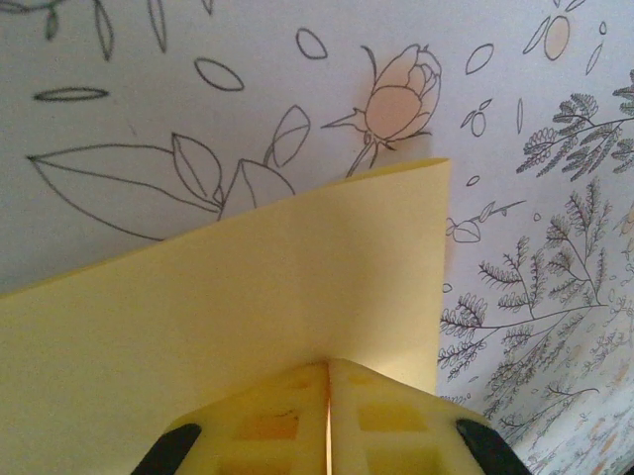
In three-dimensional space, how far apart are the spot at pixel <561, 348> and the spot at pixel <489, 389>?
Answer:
About 47 mm, straight-line.
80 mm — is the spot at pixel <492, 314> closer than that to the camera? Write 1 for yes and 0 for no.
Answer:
0
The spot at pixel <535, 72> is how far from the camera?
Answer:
Its depth is about 89 mm.
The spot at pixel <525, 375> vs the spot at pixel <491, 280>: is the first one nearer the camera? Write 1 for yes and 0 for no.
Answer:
0
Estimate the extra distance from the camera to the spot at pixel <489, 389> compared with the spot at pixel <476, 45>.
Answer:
68 mm, approximately.
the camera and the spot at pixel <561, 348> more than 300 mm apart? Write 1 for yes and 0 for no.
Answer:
0
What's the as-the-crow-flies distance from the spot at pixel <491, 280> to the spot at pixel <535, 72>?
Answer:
Straight line: 58 mm.
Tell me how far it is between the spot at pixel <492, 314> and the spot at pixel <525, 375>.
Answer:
I'd say 56 mm.
